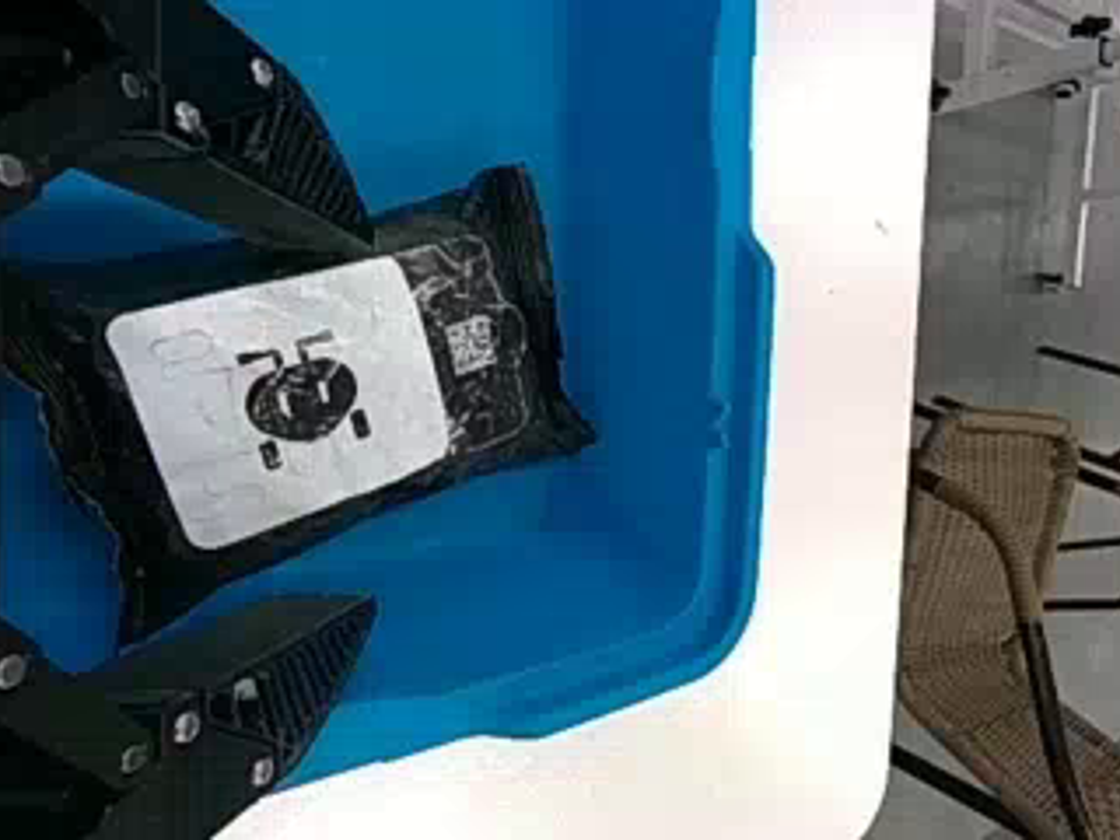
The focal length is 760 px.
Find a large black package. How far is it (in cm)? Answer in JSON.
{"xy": [281, 390], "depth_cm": 17.3}
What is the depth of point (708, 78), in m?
0.203
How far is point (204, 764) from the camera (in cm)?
11.9
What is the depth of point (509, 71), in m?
0.234
